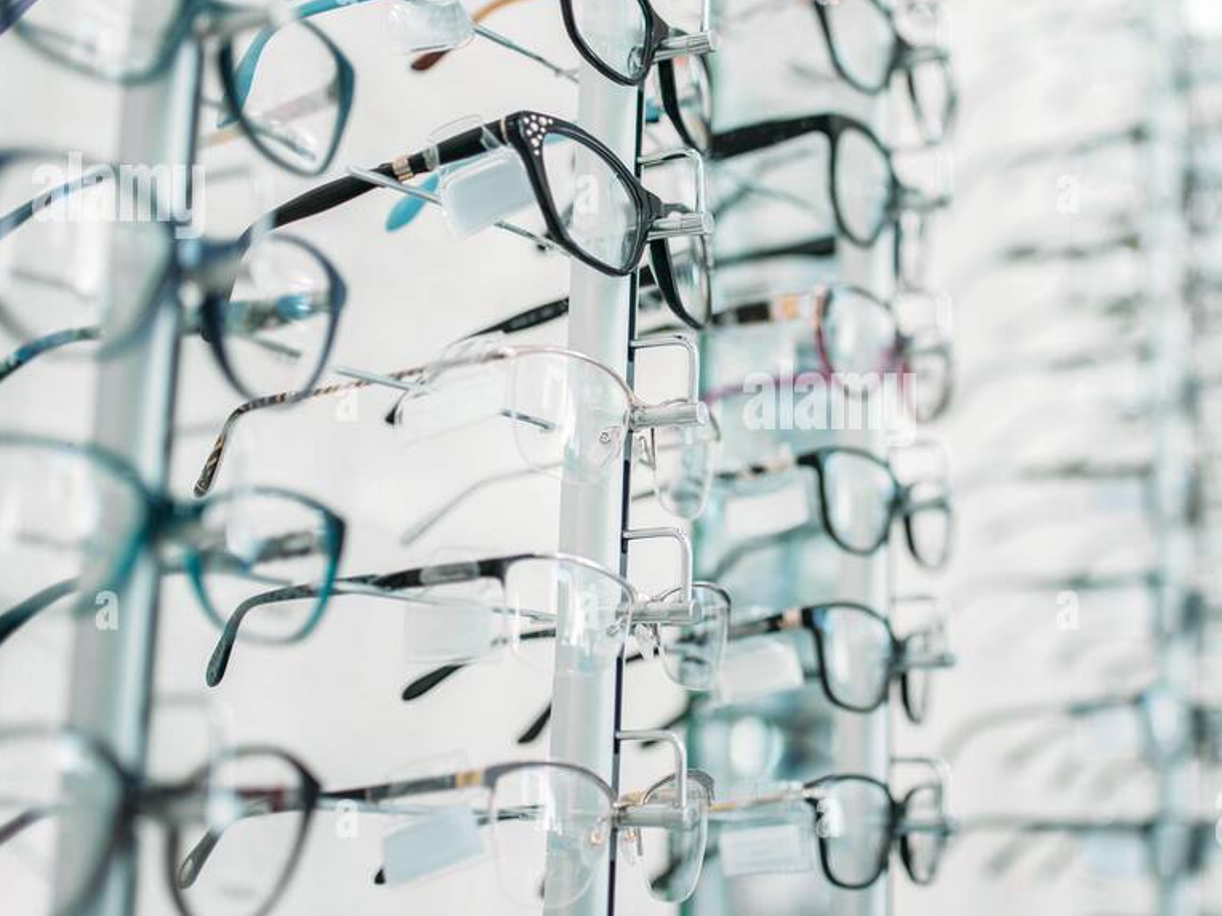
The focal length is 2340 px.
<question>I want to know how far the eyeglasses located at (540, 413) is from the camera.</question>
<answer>56.0 cm</answer>
